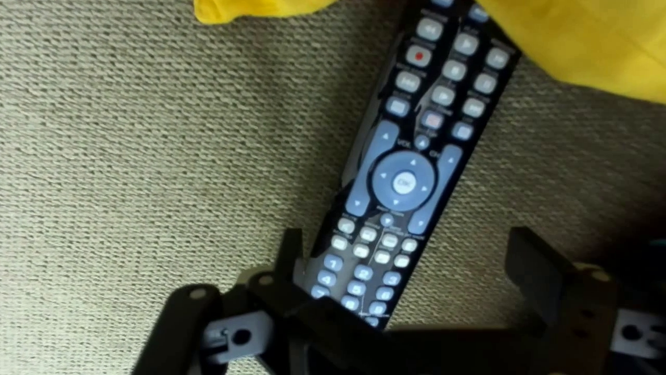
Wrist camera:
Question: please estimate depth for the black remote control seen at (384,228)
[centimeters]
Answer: about 16.9 centimetres

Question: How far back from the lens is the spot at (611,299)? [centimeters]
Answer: about 10.3 centimetres

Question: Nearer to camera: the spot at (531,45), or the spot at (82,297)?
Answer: the spot at (531,45)

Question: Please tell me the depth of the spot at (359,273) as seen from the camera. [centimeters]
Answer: about 17.6 centimetres

